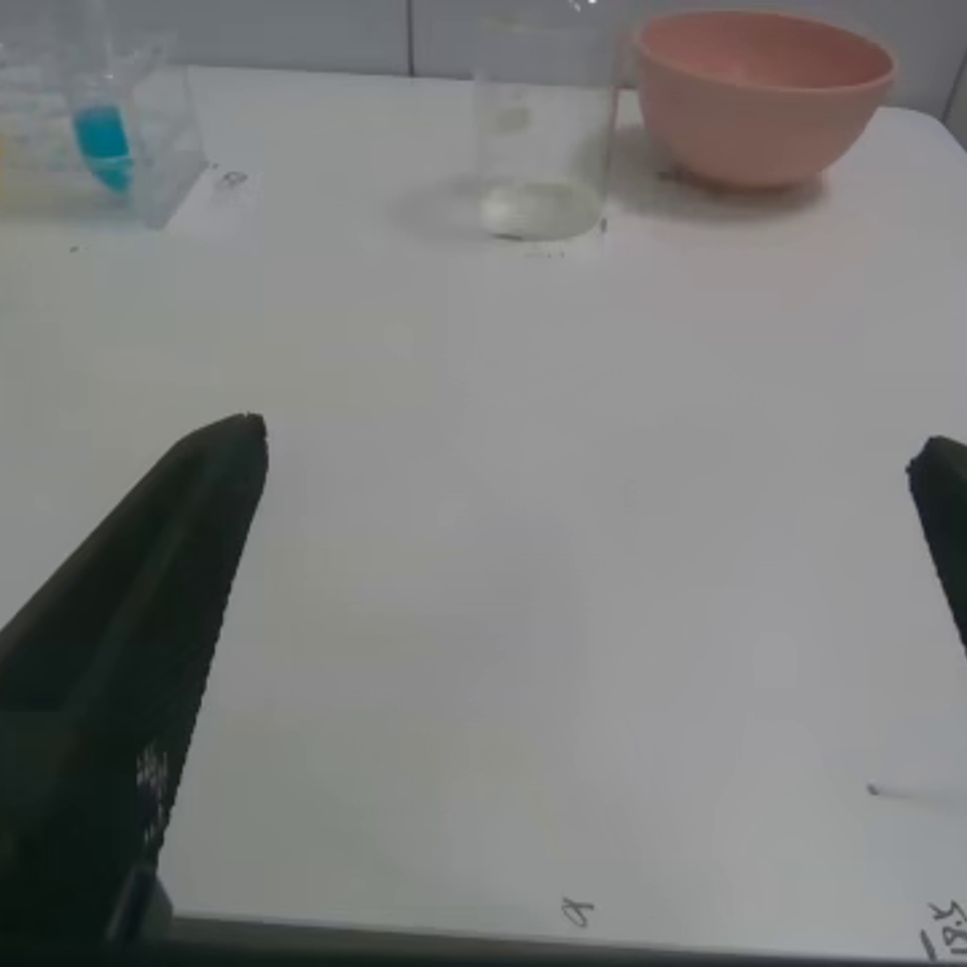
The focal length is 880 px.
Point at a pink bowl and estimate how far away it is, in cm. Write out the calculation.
Location: (774, 95)
Edge pixels: (640, 99), (882, 99)
Size in pixels = 882 - 640 = 242 px
Real size ≈ 12.9 cm
Distance = focal length × real size / size in pixels = 880 × 12.9 / 242 = 46.9 cm
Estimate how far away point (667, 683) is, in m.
0.26
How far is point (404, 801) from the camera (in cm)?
23.2
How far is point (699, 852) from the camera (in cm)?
22.5
